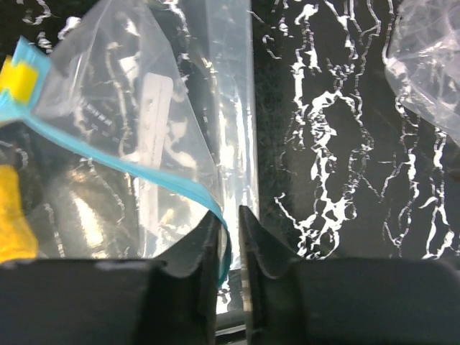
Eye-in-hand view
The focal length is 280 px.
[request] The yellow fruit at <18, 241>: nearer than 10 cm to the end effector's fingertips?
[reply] No
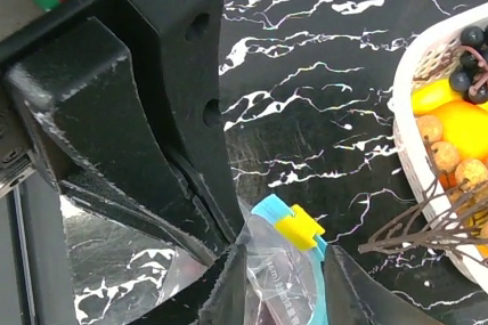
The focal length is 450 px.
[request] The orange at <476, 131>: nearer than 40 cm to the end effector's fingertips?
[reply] Yes
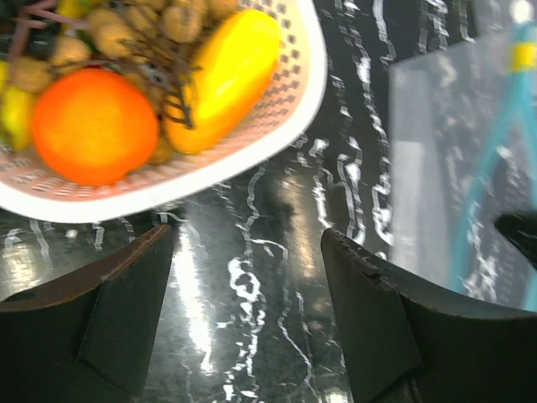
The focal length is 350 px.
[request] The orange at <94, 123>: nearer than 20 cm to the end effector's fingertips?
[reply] Yes
